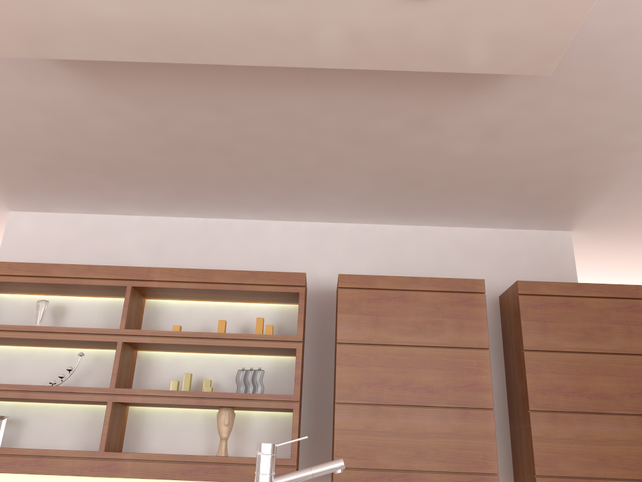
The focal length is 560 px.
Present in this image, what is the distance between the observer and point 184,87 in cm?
255

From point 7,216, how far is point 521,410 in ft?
12.3

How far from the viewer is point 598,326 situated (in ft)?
10.9

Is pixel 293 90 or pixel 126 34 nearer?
pixel 126 34

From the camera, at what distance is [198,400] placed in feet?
10.3

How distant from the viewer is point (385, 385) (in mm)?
3187

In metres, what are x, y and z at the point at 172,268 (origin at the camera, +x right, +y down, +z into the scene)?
(-0.92, 0.17, 3.43)

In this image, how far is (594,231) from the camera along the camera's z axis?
3.92 metres

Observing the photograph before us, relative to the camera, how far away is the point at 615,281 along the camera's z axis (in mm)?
4959

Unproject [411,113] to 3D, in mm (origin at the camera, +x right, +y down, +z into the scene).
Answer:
(435, -613, 2669)

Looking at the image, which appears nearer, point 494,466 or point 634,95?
point 634,95

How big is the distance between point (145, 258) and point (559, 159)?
2701 millimetres

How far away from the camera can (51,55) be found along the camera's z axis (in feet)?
7.09

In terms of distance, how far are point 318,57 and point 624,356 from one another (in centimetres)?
253

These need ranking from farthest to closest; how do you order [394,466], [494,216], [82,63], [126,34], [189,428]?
[494,216] > [189,428] > [394,466] > [82,63] > [126,34]

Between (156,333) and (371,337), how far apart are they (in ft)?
4.17

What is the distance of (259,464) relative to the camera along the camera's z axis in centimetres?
121

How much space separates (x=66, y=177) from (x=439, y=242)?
8.15 ft

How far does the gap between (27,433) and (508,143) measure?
128 inches

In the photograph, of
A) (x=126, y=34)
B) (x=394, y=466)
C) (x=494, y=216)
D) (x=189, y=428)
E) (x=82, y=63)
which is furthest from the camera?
(x=494, y=216)

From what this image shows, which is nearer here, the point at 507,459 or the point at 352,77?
the point at 352,77

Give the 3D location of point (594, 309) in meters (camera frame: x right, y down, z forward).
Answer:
(1.65, 0.41, 3.35)

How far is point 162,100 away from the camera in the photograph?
265cm
